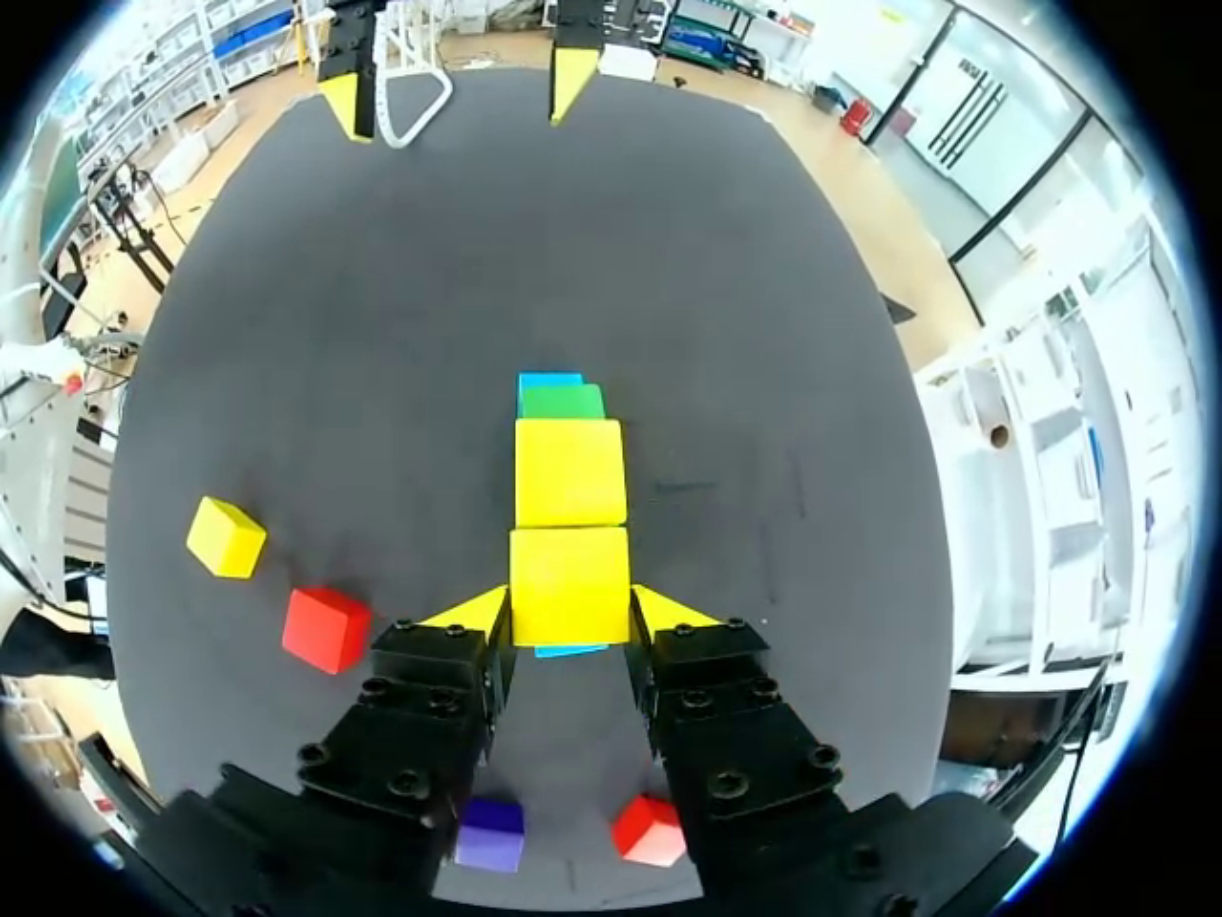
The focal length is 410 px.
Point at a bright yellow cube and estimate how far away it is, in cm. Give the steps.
Position in the image: (569, 459)
Endpoints: (516, 473), (623, 473)
Size in the image = 623 - 516 = 107 px
Real size: about 2.9 cm
Distance from the camera = focal length * real size / size in the image = 410 * 2.9 / 107 = 11.1 cm
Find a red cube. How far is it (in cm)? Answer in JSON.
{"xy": [329, 621], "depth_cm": 13.2}
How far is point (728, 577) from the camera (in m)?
0.191
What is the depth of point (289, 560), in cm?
16.0
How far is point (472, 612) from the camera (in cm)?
9.2
